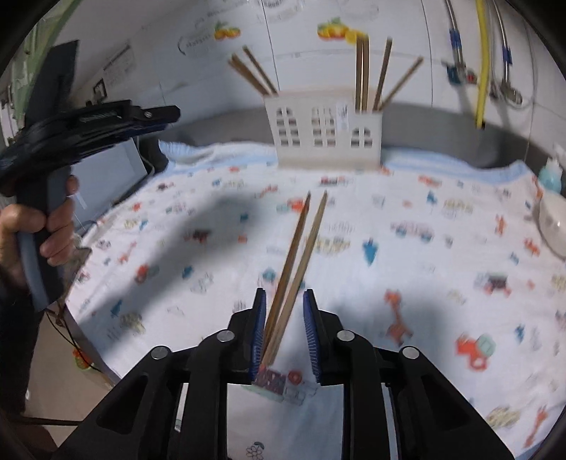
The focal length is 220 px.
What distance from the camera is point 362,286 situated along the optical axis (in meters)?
0.189

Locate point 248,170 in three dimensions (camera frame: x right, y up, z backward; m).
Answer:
(-0.066, 0.141, -0.416)

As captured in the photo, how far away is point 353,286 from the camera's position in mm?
191

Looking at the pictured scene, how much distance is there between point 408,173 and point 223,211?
320mm

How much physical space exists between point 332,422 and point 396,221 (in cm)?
22.8

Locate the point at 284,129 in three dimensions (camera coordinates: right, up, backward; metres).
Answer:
(0.005, 0.189, -0.336)

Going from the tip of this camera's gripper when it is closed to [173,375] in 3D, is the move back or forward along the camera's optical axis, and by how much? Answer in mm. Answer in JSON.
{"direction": "back", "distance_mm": 68}

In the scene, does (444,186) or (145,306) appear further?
(444,186)

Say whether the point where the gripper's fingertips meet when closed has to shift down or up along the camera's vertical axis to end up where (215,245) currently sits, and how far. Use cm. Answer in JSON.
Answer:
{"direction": "up", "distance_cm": 3.0}

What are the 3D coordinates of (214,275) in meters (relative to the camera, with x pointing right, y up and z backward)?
(-0.075, -0.038, -0.230)

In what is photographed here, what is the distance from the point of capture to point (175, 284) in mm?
227

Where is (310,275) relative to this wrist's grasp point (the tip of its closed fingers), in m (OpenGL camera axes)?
(0.026, 0.003, -0.079)

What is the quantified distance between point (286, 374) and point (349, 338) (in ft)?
0.312

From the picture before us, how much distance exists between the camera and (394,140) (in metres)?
0.377

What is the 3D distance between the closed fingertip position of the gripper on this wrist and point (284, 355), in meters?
0.060

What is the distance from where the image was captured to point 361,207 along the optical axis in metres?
0.274

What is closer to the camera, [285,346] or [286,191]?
[285,346]

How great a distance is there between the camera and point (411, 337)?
0.467ft

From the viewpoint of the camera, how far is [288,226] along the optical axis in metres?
0.268

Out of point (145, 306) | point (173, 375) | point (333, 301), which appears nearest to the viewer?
point (173, 375)

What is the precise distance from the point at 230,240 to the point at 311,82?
1.187 ft

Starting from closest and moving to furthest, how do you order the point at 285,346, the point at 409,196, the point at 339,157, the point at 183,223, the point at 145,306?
the point at 285,346 → the point at 145,306 → the point at 409,196 → the point at 183,223 → the point at 339,157

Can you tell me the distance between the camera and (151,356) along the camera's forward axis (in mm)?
61

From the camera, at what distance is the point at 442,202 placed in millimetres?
254

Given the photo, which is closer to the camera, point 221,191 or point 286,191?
point 286,191

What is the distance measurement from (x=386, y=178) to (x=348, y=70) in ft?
0.786

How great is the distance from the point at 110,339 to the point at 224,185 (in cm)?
31.3
